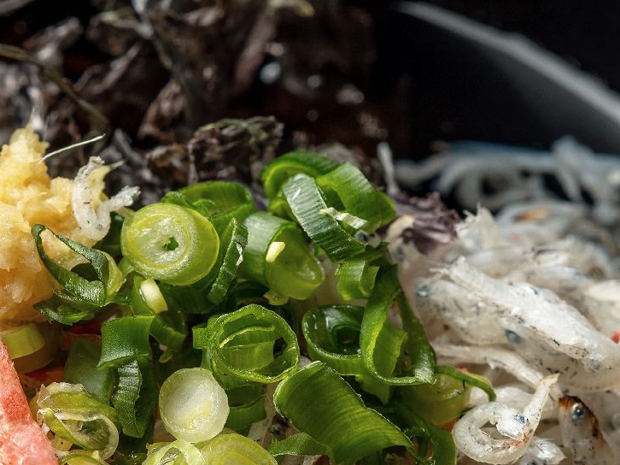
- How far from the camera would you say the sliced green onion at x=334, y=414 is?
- 0.18 meters
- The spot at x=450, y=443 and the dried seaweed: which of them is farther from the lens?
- the dried seaweed
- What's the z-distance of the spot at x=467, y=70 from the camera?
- 0.24 meters
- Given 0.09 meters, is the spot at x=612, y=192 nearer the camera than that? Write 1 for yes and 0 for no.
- 0
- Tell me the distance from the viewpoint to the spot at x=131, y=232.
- 0.19 meters
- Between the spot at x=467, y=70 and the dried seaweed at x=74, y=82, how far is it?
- 0.04 meters
